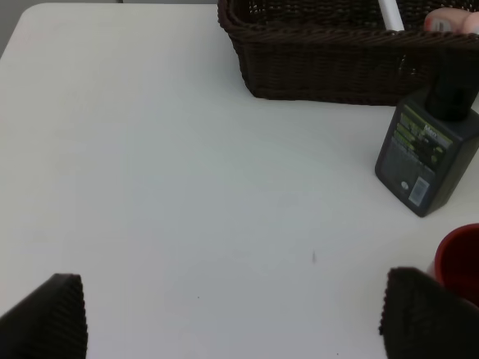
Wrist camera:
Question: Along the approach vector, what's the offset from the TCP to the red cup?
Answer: 21.1 centimetres from the fingertips.

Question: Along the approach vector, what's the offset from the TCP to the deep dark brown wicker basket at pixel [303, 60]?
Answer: 39.7 centimetres from the fingertips.

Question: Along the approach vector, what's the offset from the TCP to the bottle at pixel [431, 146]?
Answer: 27.1 centimetres from the fingertips.

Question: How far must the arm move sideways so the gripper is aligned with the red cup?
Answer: 17.3 centimetres to the right or so.

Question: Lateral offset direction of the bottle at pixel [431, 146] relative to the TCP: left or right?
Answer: Right!

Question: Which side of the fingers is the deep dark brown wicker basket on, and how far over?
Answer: It's 8.1 centimetres to the right.

